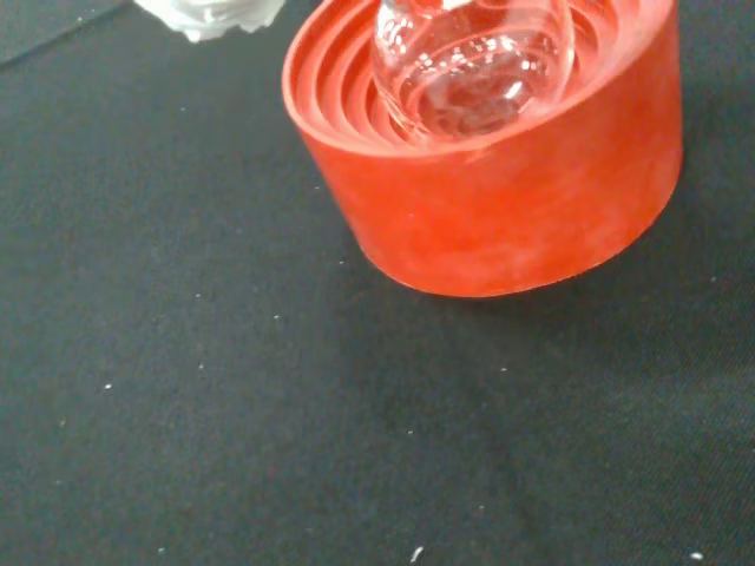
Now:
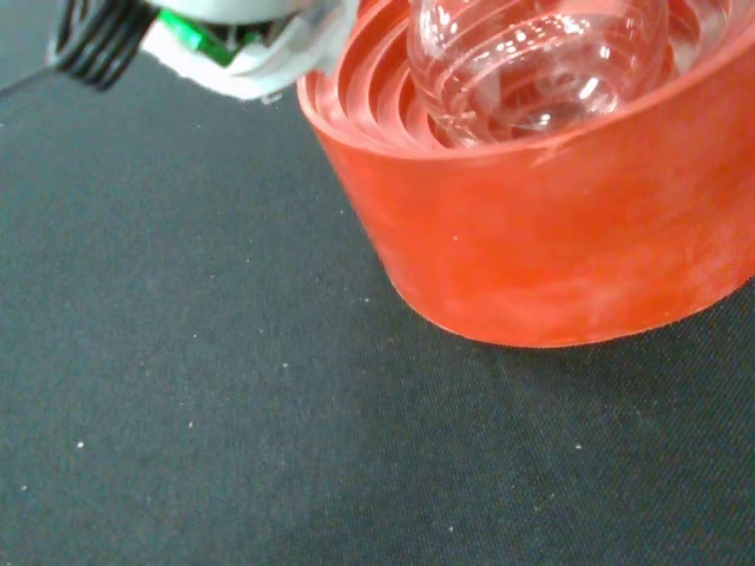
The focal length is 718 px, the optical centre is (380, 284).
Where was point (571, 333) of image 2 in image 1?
[500, 285]
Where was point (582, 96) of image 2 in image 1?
[507, 99]
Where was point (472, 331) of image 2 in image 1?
[425, 286]
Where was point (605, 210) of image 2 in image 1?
[520, 194]
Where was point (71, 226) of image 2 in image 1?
[74, 202]
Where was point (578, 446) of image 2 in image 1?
[503, 369]
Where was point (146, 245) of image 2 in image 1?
[146, 218]
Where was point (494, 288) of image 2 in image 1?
[441, 252]
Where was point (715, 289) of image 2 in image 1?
[607, 249]
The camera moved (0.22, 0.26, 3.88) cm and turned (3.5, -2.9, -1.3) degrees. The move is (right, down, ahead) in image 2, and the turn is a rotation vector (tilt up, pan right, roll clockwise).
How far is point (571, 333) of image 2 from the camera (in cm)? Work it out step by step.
Same point in image 1: (500, 285)
Lens distortion: small
Without the rotation = (500, 285) rotated by (-3.5, 2.9, 1.3) degrees = (537, 332)
Shift in x = 537 - 571 = -34 px
Pixels from centre = 537 - 380 = 157 px
Depth = (focal length * move right - pixels from centre * move ahead) / shift = (718 * 0.22 - 157 * 3.88) / (-34) = (157.96 - 609.16) / (-34) = -451.2 / (-34) = 13.3 cm
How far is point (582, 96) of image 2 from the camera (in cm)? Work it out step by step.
Same point in image 1: (507, 99)
Lens distortion: small
Without the rotation = (507, 99) rotated by (-3.5, 2.9, 1.3) degrees = (547, 147)
Shift in y = 147 - 96 = 51 px
Pixels from centre = 147 - 284 = -137 px
Depth = (focal length * move down - pixels from centre * move ahead) / shift = (718 * 0.26 - (-137) * 3.88) / 51 = (186.68 - (-531.56)) / 51 = 718.24 / 51 = 14.1 cm
